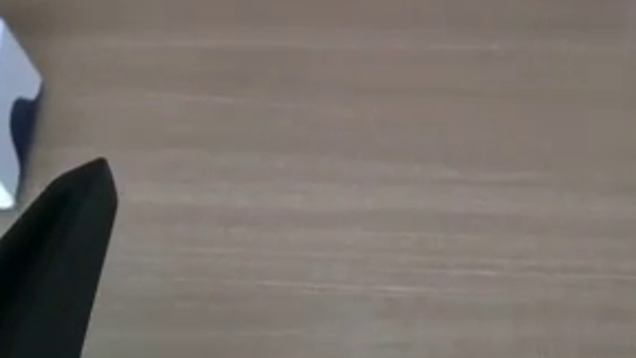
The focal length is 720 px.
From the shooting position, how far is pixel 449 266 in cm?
43.2

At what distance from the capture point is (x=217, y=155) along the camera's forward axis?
0.482 meters

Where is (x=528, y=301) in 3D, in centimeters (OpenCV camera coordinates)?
(12.6, 7.3, 41.9)

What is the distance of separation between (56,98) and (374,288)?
266mm

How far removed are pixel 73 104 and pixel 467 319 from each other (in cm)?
30.6

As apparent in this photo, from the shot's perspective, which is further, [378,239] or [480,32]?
[480,32]

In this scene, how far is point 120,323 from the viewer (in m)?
0.419

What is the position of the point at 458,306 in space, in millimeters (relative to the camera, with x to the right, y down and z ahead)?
(83, 75, 417)

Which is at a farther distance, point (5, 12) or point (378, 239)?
point (5, 12)

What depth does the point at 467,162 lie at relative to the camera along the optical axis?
47.2cm

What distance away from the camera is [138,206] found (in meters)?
0.463

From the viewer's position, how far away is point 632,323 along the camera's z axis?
1.349ft

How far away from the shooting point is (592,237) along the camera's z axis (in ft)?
1.444

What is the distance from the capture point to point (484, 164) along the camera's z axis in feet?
1.547

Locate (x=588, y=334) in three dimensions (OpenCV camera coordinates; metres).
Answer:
(0.158, 0.091, 0.408)

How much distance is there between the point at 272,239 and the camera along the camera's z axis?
0.446 meters

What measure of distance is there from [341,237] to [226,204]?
0.253 feet

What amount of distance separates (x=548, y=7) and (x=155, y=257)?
344mm

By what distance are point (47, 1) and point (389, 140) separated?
0.965ft

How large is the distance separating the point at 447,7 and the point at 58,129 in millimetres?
296
